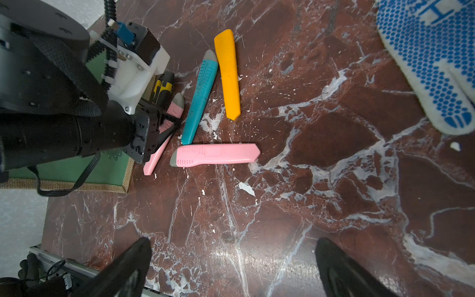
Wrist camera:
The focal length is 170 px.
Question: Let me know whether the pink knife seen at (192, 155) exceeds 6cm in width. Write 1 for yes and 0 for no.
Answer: 0

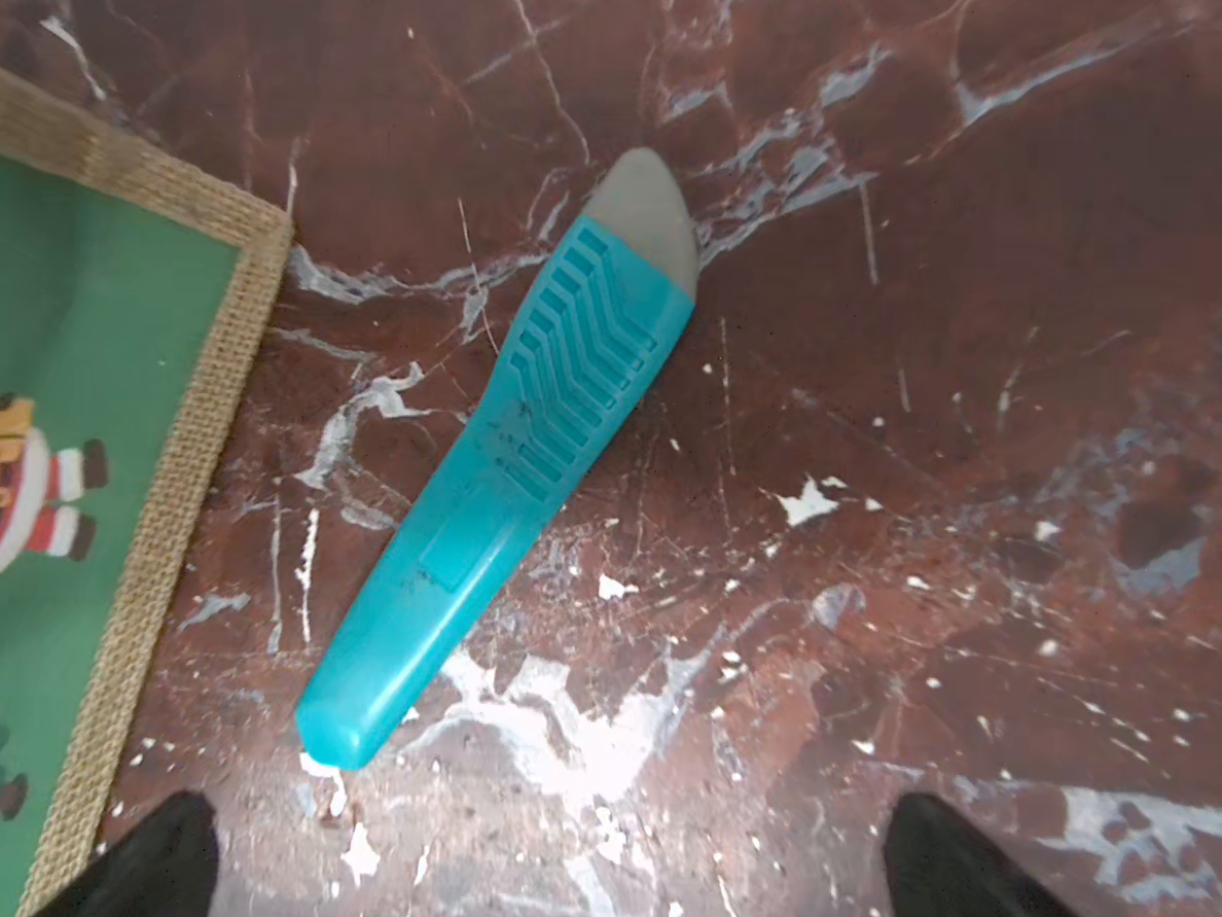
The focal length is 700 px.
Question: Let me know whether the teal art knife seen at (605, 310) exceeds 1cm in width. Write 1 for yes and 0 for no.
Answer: 1

